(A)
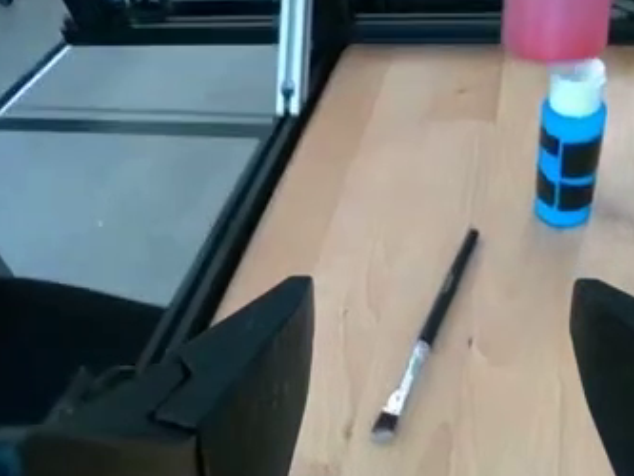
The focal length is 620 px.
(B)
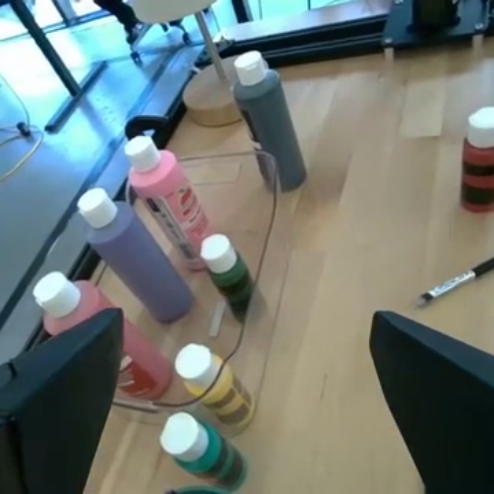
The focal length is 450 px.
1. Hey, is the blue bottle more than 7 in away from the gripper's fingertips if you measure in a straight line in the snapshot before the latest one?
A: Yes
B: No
A: Yes
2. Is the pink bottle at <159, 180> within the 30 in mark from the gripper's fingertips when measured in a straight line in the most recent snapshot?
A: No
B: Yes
B: Yes
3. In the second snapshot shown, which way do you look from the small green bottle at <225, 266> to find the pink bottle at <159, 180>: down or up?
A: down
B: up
B: up
